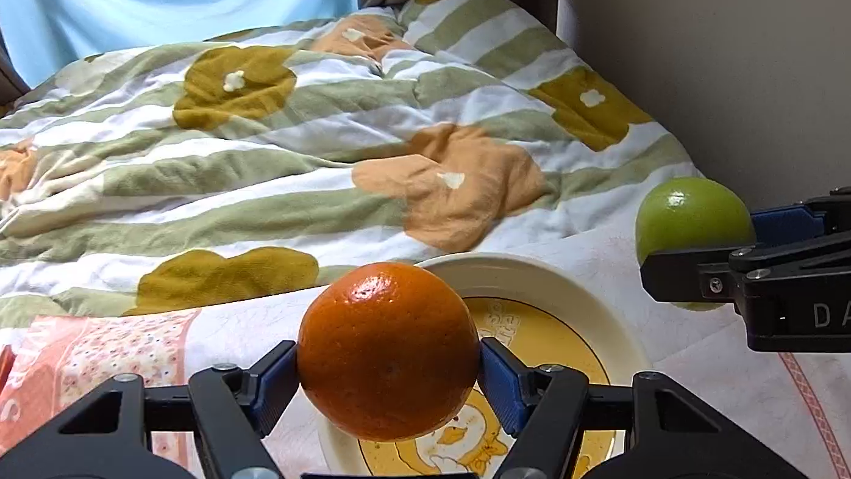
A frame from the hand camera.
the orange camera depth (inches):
5
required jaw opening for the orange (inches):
2
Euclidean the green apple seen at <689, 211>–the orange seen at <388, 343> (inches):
5
